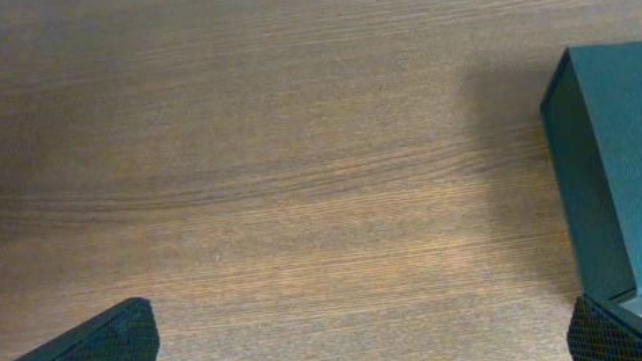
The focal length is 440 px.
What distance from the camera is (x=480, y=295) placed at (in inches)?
12.76

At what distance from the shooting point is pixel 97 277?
15.36 inches

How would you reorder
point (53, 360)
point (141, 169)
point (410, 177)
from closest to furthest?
point (53, 360) < point (410, 177) < point (141, 169)

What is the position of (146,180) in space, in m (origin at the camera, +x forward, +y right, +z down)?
(0.421, -0.159, 0.000)

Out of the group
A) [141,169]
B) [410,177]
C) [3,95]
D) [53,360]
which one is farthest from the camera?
[3,95]

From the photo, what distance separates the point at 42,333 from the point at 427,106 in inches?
14.76

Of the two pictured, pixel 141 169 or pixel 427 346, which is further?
pixel 141 169

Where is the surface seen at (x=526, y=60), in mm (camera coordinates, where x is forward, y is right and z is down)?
(400, 198, -116)

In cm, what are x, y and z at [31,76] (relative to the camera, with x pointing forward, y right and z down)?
(50.5, -31.3, -11.4)

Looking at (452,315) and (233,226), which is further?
(233,226)

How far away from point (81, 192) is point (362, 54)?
0.973ft

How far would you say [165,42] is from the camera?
0.493 metres

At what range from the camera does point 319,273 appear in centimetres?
35.5

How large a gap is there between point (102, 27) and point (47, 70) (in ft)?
0.244

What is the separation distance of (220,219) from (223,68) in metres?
0.167

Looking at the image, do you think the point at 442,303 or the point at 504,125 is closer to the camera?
the point at 442,303

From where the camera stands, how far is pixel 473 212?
0.351 meters

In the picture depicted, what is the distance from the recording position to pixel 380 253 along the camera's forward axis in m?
0.352

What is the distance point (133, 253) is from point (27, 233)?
0.108 meters

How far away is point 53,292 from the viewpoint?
39.2 cm

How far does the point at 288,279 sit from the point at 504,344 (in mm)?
170

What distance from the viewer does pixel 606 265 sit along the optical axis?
272 mm

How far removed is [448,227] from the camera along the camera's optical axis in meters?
0.349
